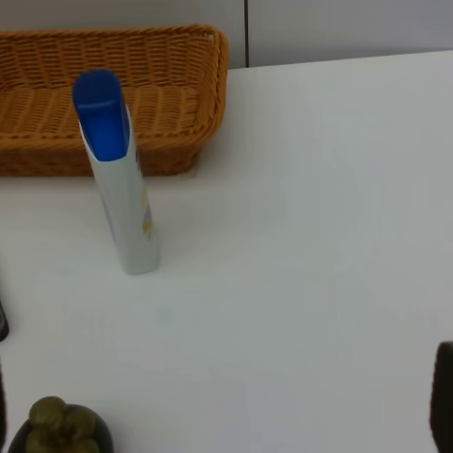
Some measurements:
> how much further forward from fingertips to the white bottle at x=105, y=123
25.7cm
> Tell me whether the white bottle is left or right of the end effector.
Left
